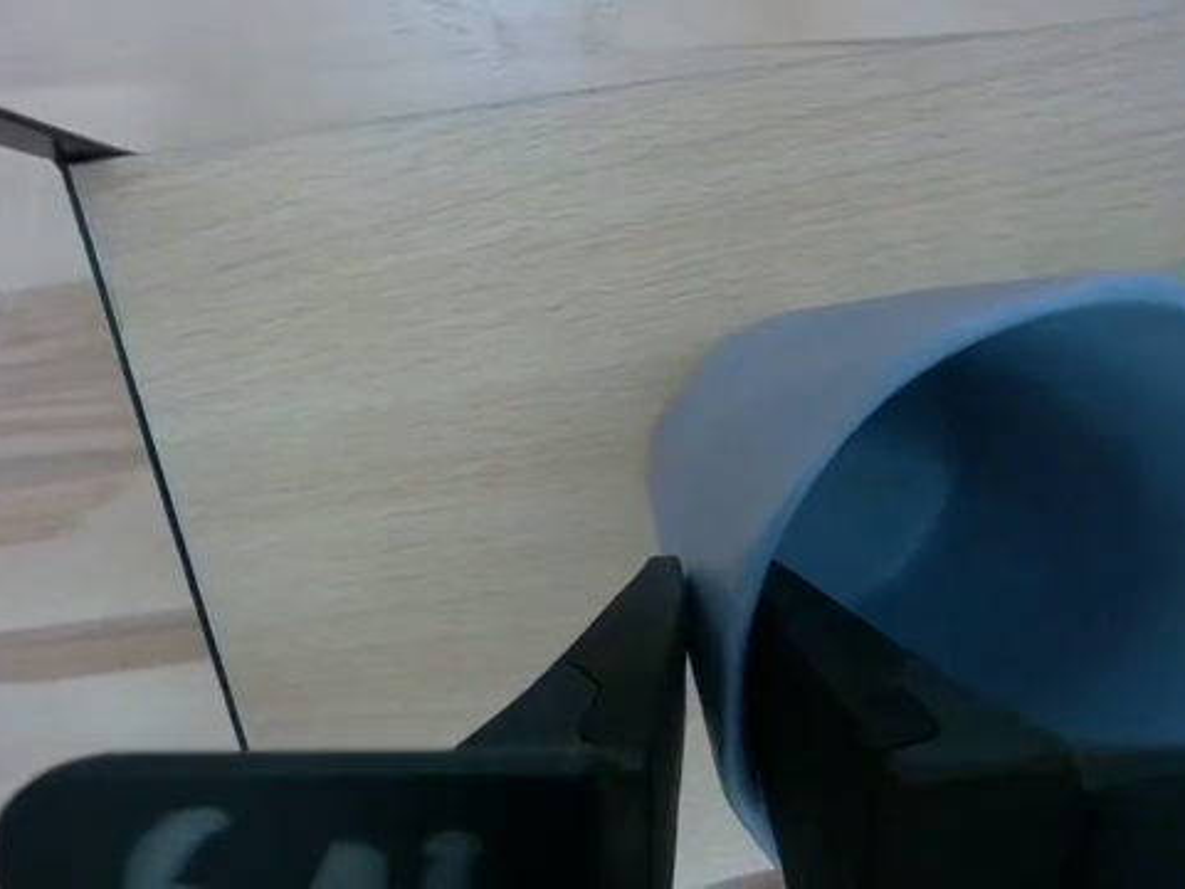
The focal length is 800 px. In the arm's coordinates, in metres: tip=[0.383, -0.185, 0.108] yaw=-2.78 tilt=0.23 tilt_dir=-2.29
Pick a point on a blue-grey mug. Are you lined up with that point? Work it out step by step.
Blue-grey mug: at (1047, 544)
Going straight down, the gripper lands at: (590, 427)
Gap right in the picture: about 0.073 m
Gap up in the picture: about -0.008 m
Picture right, in the arm's axes = (cos(yaw), sin(yaw)) = (cos(-2.78), sin(-2.78)) = (-0.935, -0.354)
Picture up, in the arm's axes = (-sin(yaw), cos(yaw)) = (0.354, -0.935)
Move = gap right * picture right + gap up * picture up = 0.073 * (-0.935, -0.354) + (-0.008) * (0.354, -0.935) = (-0.071, -0.018) m
Target = tip + move = (0.383, -0.185) + (-0.071, -0.018) = (0.312, -0.203) m
Length of the move = sqrt((-0.071)^2 + (-0.018)^2) = 0.073 m
Lined up (within 0.02 m)? 0.073 >= 0.02, so no
